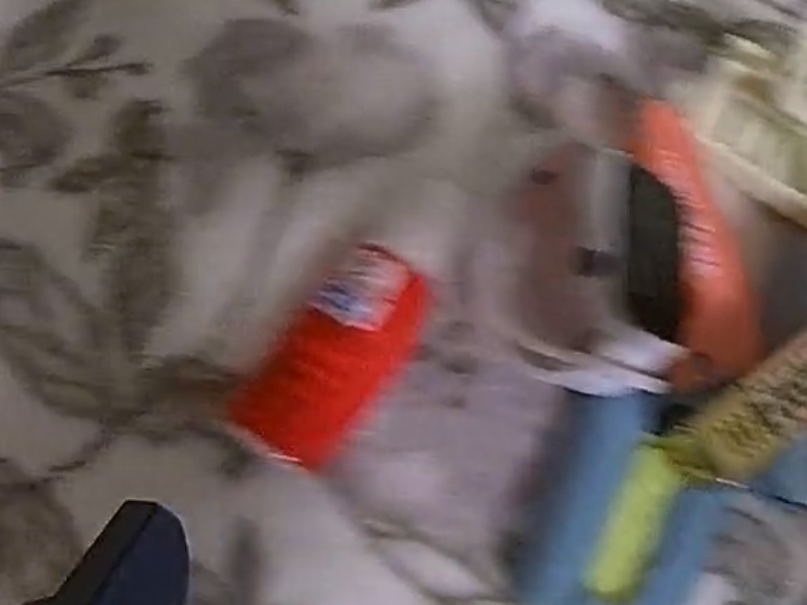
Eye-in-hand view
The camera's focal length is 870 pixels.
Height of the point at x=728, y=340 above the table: 21 millimetres
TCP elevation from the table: 67 millimetres
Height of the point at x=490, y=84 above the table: 0 millimetres
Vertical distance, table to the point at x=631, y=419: 16 millimetres
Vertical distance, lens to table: 201 millimetres
